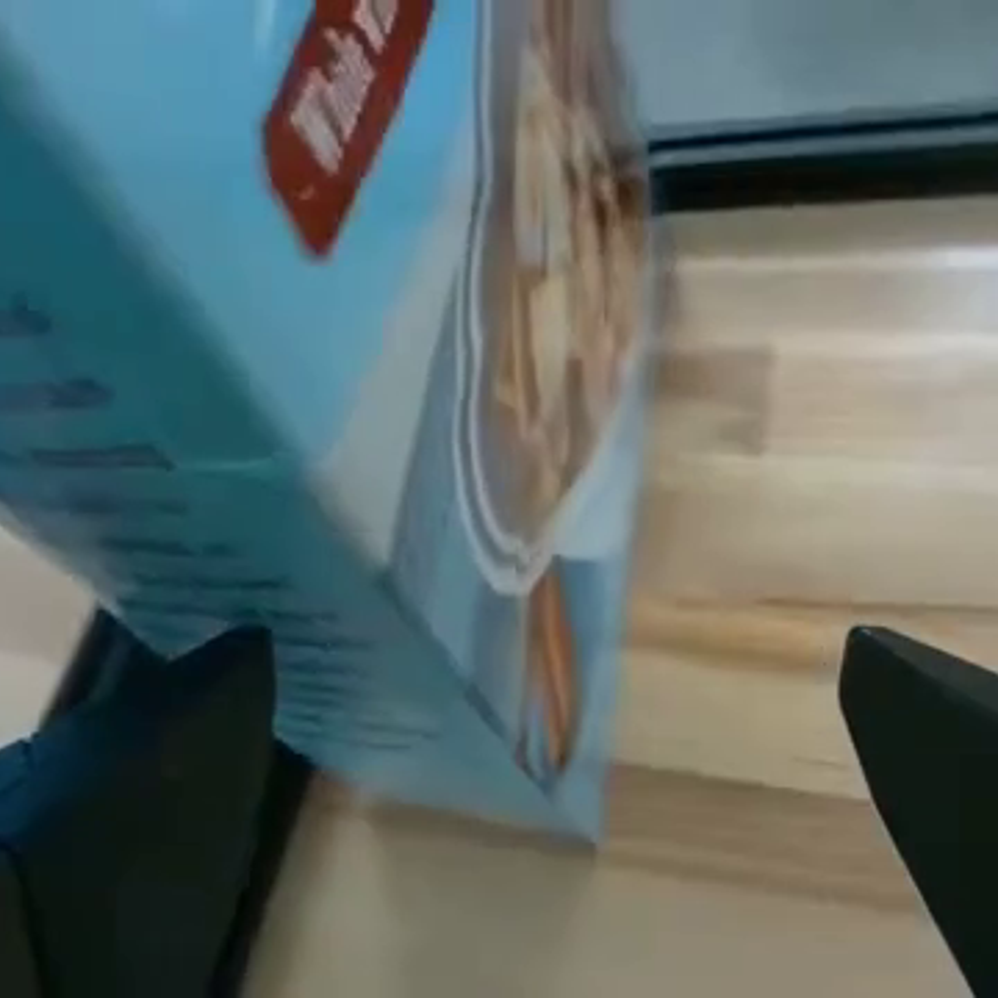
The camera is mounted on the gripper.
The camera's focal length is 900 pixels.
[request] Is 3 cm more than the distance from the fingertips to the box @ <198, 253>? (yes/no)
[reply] No
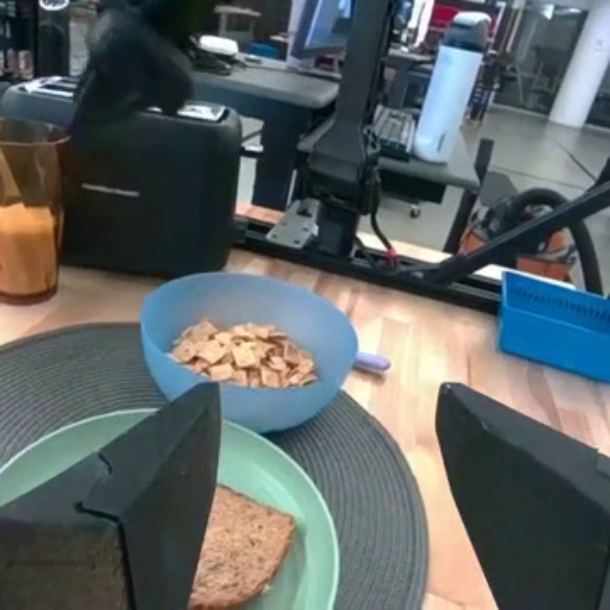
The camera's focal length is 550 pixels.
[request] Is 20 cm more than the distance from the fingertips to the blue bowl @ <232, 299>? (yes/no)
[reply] No
